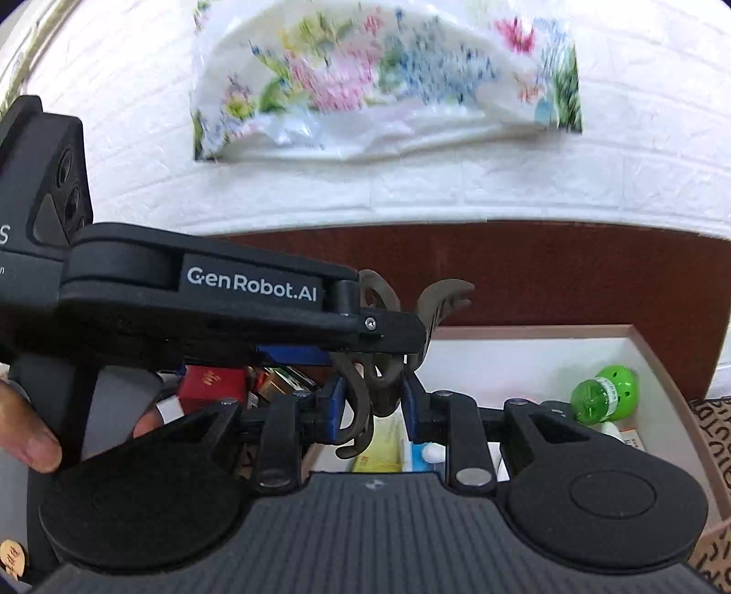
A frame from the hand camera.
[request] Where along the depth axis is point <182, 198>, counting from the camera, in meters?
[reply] 0.429 meters
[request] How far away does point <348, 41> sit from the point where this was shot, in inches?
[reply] 10.5 inches
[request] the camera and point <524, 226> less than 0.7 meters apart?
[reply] yep
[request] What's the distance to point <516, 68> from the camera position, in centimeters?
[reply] 23.4 centimeters
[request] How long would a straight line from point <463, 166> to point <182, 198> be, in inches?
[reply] 15.3 inches
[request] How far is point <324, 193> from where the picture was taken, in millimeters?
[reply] 385 millimeters
